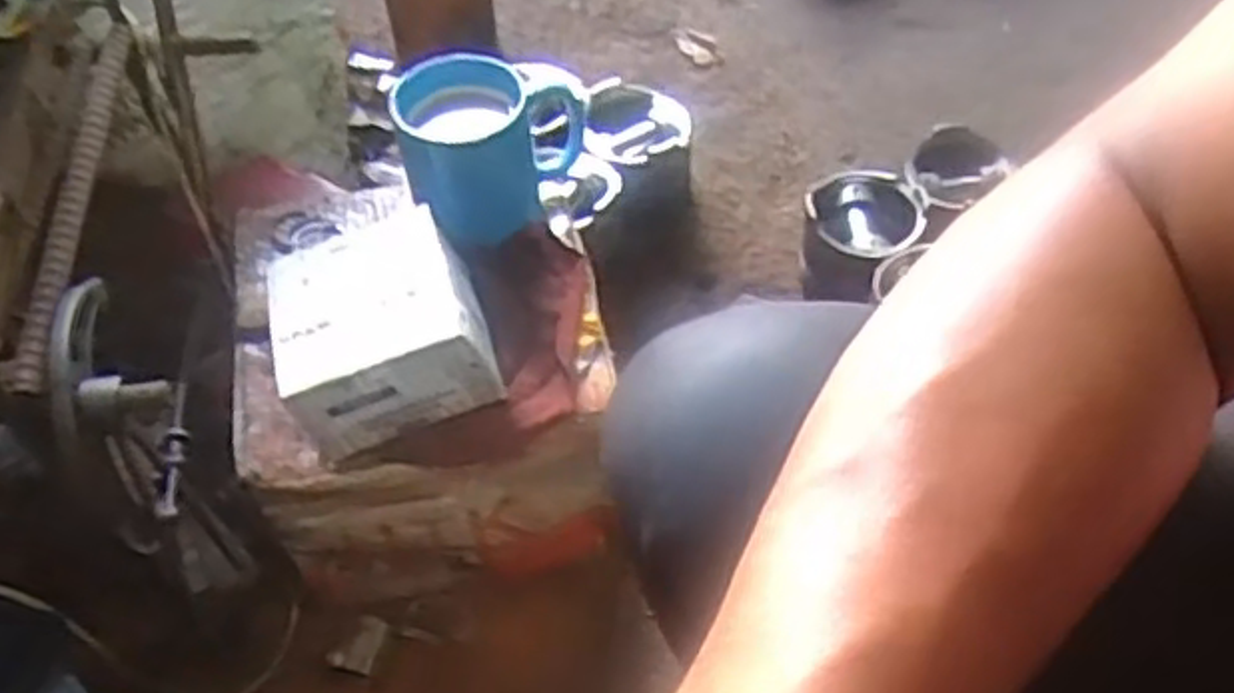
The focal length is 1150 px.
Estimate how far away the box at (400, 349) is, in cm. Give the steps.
Edge pixels: (273, 376), (476, 297)
Real size ≈ 12.3 cm
Size in the image = √((476 − 273)² + (376 − 297)²) = 218 px
Distance = focal length × real size ÷ size in the image = 1150 × 12.3 ÷ 218 = 64.9 cm
